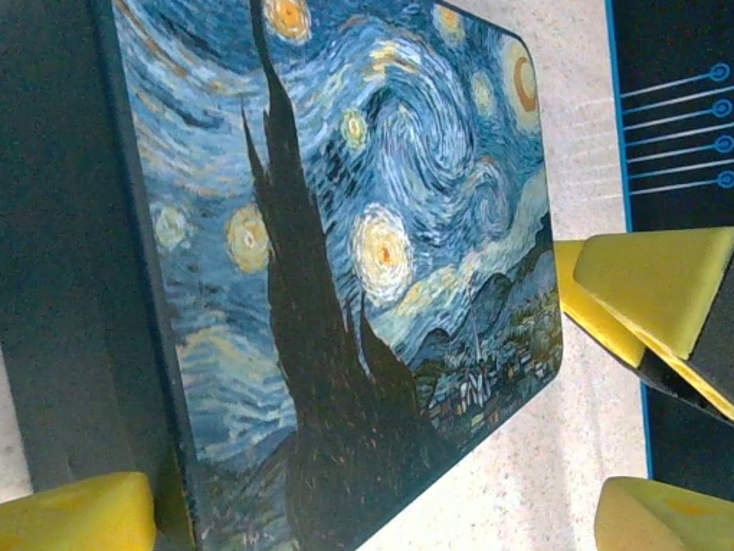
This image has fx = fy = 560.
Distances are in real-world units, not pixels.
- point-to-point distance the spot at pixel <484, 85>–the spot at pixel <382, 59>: 5.3 cm
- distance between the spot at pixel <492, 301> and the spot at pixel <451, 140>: 5.1 cm
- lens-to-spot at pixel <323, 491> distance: 11.0 cm
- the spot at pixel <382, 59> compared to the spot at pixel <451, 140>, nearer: the spot at pixel <382, 59>
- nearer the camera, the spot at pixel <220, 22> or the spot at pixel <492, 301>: the spot at pixel <220, 22>
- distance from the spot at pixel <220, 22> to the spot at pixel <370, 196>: 4.8 cm
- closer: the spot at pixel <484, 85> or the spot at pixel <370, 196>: the spot at pixel <370, 196>
